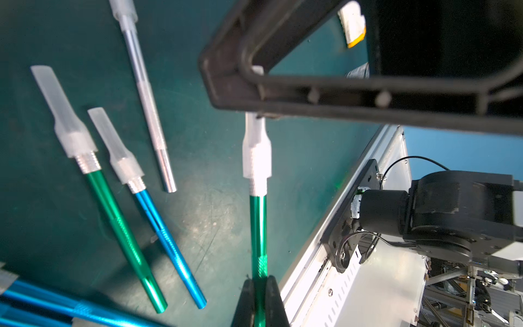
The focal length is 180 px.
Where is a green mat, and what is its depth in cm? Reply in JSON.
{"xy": [56, 42], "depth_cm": 9.4}
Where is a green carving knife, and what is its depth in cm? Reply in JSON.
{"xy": [258, 227], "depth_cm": 8.6}
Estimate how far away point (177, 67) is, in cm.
13.0
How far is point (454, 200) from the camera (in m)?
0.196
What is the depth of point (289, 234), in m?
0.204
